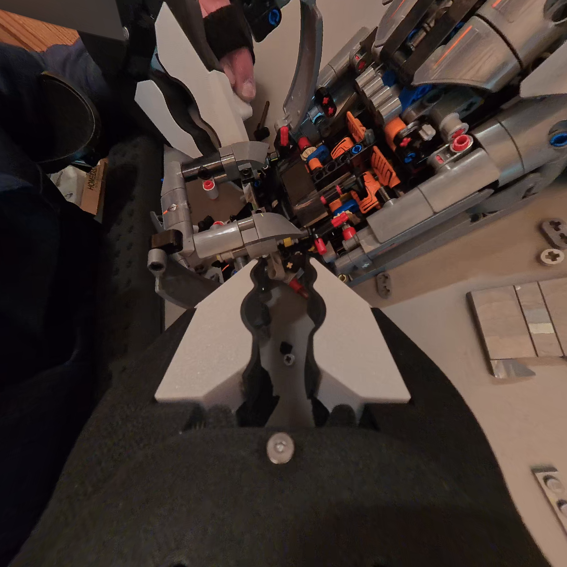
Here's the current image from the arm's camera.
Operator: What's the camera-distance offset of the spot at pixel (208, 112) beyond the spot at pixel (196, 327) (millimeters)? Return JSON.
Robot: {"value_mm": 74}
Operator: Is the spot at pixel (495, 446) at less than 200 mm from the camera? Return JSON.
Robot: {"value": true}
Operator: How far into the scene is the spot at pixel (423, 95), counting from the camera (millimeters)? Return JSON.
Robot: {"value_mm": 102}
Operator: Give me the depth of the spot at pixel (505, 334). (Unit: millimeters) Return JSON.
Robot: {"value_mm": 109}
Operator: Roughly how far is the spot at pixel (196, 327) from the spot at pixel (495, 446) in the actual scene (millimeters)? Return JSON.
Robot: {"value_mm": 142}
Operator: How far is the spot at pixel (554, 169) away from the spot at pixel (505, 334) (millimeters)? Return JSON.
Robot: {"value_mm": 71}
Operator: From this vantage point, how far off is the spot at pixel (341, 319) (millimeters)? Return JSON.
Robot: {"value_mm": 89}
